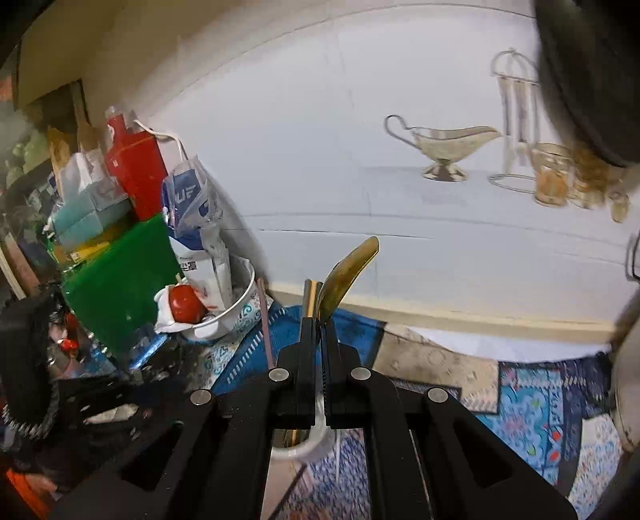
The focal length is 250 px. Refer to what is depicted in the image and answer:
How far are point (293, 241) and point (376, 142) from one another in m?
0.216

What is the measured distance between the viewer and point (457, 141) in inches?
8.35

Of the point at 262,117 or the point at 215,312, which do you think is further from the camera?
the point at 215,312

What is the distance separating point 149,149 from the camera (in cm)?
40.0

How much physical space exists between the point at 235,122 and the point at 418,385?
0.477 m

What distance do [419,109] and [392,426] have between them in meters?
0.279

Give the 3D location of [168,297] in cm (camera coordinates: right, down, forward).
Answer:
(-25.4, 5.8, 38.0)

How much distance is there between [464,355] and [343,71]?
42.9cm

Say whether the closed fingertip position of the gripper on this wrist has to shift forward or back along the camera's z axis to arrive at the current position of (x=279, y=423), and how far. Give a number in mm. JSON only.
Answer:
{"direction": "back", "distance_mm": 62}

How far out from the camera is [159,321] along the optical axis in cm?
36.5

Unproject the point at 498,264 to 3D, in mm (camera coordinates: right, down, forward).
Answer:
(252, 0, 266)

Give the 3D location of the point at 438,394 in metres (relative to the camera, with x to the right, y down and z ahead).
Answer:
(0.041, 0.042, 0.064)

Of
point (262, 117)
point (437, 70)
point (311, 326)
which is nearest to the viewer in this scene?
point (311, 326)

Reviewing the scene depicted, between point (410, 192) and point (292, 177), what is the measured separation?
16.6 centimetres

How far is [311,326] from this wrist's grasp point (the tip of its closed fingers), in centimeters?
2.0

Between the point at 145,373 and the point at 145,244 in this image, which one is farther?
the point at 145,244

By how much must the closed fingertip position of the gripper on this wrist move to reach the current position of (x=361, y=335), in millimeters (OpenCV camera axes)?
(82, 86, 279)

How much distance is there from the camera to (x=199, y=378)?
390 millimetres

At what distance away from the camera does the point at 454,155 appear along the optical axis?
0.733ft

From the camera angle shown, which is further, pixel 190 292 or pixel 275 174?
pixel 190 292

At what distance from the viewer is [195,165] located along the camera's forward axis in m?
0.366

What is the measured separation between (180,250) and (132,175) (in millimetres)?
244

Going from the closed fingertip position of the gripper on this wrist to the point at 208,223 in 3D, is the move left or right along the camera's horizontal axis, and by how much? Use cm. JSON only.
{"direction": "left", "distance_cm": 14.9}

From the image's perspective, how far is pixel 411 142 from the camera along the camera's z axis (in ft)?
0.781

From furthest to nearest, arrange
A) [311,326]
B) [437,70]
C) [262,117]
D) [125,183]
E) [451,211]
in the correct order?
1. [125,183]
2. [262,117]
3. [451,211]
4. [437,70]
5. [311,326]

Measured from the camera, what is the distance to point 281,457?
0.191 metres

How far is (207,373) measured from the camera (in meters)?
0.397
